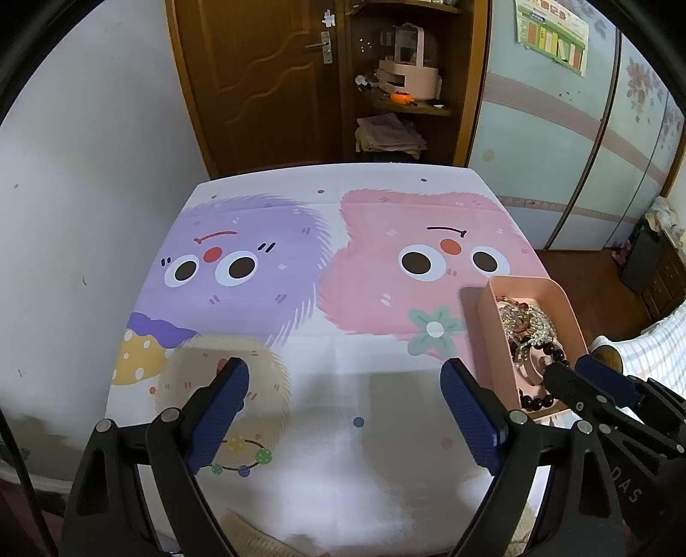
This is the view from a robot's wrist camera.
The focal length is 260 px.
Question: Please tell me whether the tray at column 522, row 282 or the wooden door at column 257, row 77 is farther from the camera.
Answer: The wooden door is deeper.

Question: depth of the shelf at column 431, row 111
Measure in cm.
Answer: That's 72.3 centimeters.

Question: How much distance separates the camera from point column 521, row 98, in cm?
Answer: Around 57.8 centimeters.

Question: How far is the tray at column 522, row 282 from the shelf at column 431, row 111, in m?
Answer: Approximately 0.761 meters.

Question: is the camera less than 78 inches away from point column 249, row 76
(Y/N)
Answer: Y

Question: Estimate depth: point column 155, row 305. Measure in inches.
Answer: That's 12.6 inches.

